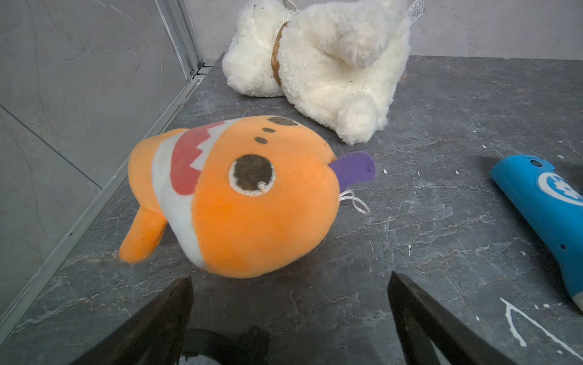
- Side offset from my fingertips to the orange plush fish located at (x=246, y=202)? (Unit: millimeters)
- About 21mm to the left, I think.
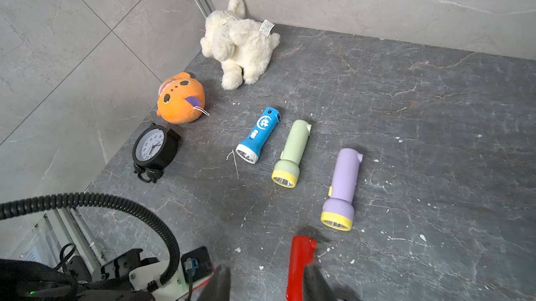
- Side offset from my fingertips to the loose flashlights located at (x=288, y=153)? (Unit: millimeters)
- About 32mm to the right, I think.
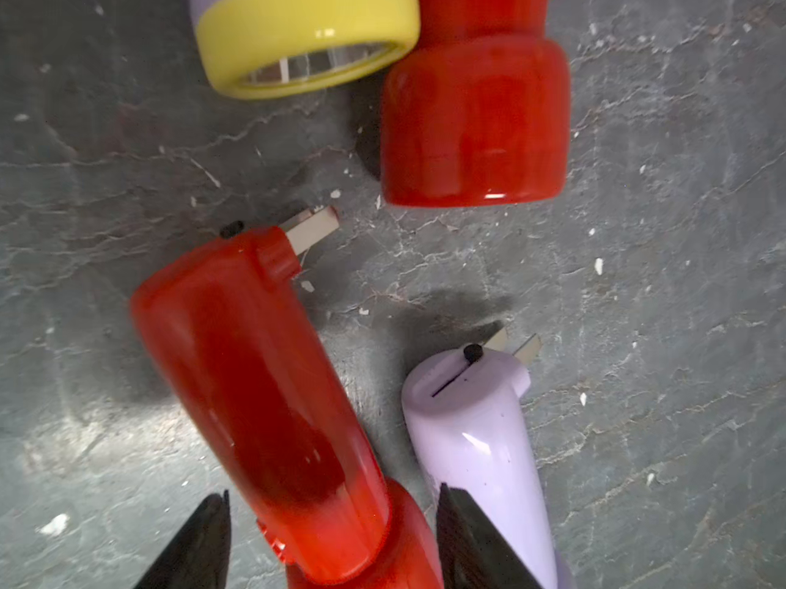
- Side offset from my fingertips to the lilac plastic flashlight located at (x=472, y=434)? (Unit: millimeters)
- About 39mm to the right, I think.
